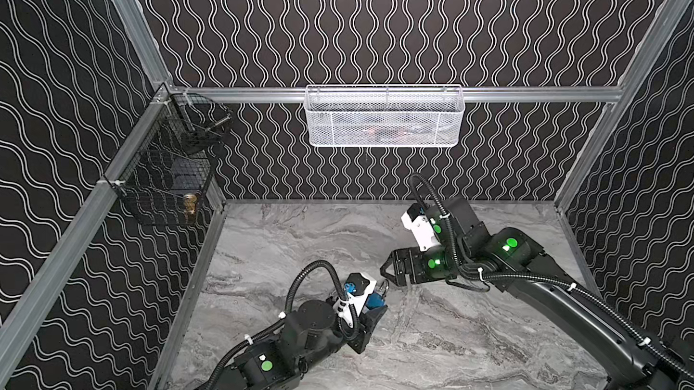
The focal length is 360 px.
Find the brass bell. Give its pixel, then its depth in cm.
(189, 199), 82.1 cm
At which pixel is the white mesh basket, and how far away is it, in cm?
(436, 123), 88.3 cm
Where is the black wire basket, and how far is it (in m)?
(161, 180), 0.942 m
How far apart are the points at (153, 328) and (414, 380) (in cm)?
66.6
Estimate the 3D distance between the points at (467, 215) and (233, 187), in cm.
92.5
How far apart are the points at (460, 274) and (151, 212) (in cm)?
76.9
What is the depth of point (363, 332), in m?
0.610
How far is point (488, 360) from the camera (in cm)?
88.8
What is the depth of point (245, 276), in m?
1.044
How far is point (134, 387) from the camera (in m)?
0.832
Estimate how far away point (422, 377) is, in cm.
86.3
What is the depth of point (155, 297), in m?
0.917
